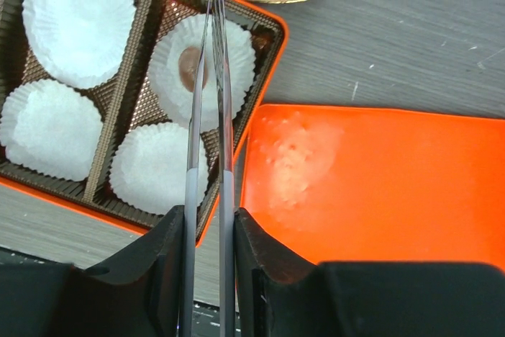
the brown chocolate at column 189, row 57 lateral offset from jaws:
Left 1.8 centimeters.
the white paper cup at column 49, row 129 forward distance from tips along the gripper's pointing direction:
14.1 centimeters.
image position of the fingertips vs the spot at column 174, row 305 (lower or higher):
Higher.
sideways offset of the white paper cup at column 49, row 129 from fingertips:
Left 15.3 centimeters.
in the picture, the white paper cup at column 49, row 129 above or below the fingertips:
Above.
